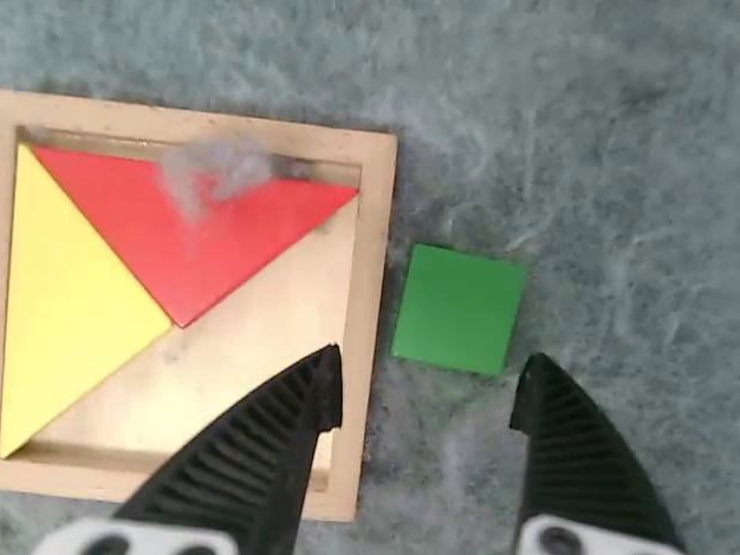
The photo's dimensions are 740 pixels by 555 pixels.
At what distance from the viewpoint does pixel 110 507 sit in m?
0.18

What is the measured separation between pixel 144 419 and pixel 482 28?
0.16 meters

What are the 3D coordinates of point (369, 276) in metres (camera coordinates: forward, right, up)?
(0.164, 0.000, 0.000)

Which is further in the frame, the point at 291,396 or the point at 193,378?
the point at 193,378

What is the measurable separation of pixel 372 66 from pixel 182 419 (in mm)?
128

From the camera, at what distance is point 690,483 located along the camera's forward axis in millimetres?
173

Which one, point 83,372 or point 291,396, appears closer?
point 291,396

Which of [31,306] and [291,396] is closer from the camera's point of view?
[291,396]

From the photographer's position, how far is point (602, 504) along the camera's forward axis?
79 mm

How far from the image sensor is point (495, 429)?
173mm

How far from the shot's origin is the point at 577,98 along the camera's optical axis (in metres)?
0.17

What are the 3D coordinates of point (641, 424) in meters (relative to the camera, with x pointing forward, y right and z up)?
(0.172, 0.089, -0.048)

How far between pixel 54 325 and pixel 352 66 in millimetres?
120

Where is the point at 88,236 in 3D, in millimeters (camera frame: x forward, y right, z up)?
(161, -84, 12)

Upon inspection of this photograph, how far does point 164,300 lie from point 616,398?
14.6cm

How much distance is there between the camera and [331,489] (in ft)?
0.56

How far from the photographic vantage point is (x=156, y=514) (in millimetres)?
77

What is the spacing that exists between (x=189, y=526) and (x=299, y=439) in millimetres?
27

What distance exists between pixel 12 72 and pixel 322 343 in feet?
0.42

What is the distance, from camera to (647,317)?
0.555 ft

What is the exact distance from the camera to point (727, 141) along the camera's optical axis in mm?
165
